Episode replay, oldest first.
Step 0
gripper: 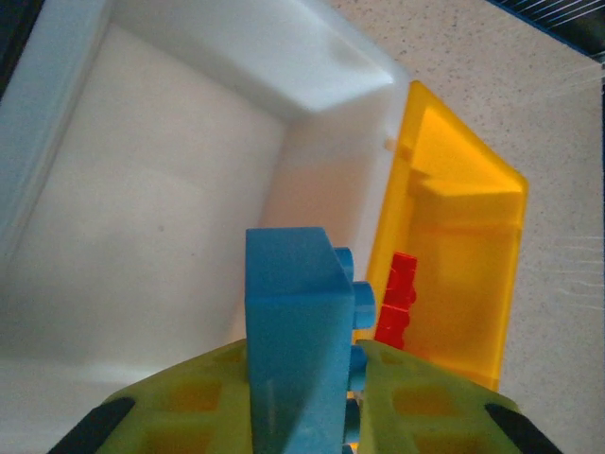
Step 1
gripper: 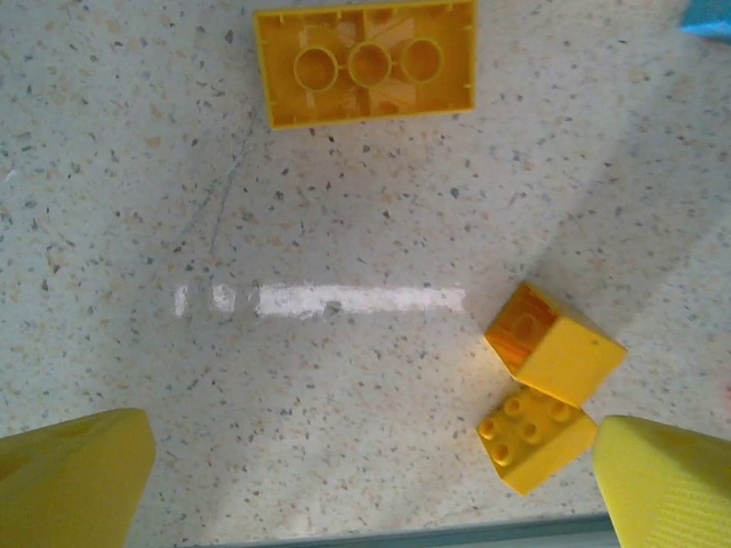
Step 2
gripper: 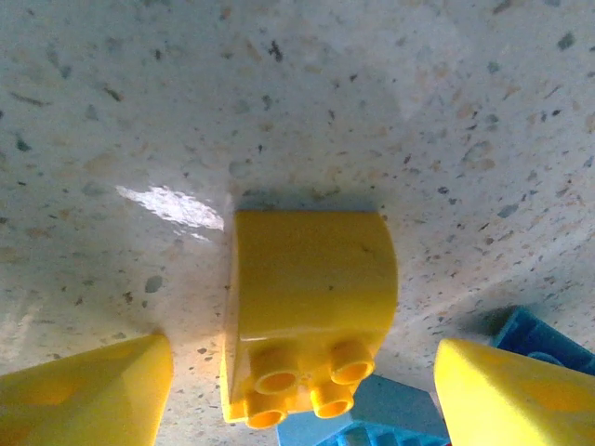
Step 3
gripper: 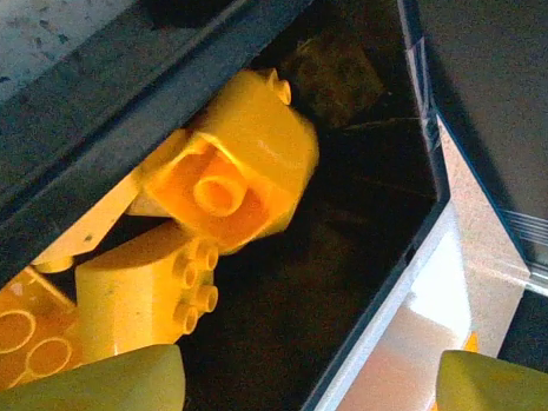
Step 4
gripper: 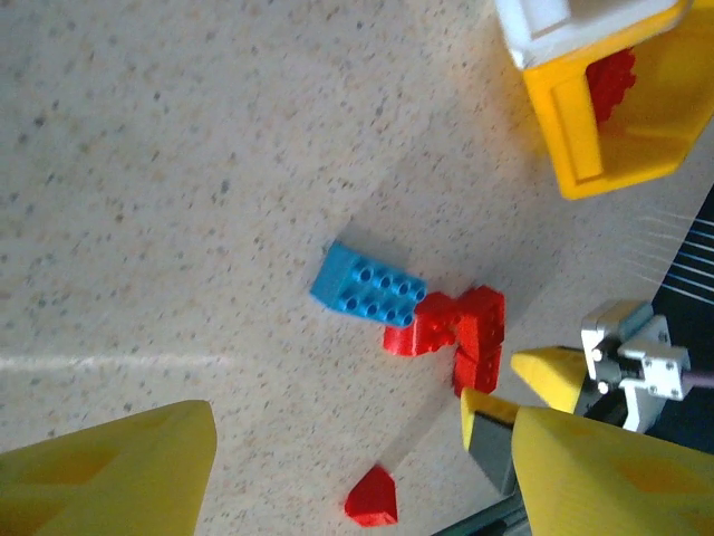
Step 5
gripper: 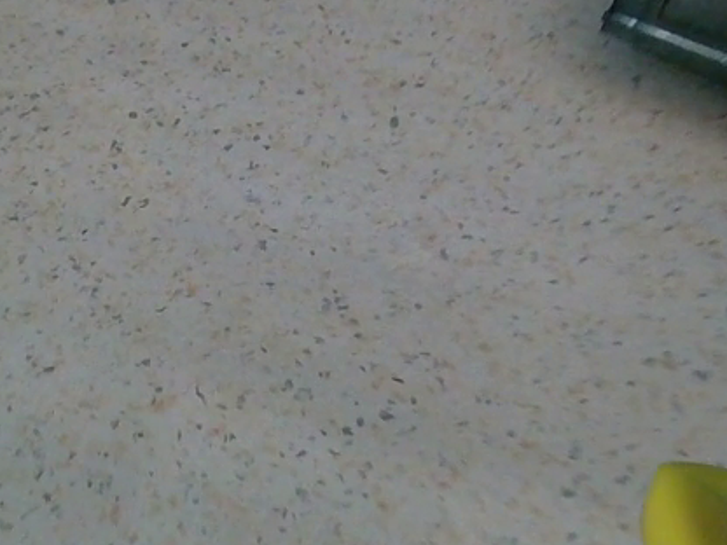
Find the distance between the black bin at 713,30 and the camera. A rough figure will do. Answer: Maybe 9 inches.
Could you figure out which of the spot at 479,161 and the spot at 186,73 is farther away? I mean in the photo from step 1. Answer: the spot at 479,161
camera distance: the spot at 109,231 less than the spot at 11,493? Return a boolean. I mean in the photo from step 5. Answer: false
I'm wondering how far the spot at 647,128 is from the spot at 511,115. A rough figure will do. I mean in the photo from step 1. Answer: Around 2 inches.
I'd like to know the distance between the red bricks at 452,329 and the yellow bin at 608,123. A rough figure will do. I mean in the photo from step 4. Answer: 7 inches or so.
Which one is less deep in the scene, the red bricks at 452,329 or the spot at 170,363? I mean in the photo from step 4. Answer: The closer one is the spot at 170,363.
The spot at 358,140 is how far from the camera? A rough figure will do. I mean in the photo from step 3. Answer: It's about 7 inches away.
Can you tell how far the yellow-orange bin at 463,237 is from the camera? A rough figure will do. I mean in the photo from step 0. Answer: Roughly 9 inches from the viewpoint.
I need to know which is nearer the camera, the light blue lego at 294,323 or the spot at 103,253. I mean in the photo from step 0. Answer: The light blue lego at 294,323 is closest.
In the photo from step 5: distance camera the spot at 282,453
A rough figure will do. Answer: The depth is 8 inches.
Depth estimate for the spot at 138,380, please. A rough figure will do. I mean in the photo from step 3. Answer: Maybe 3 inches.
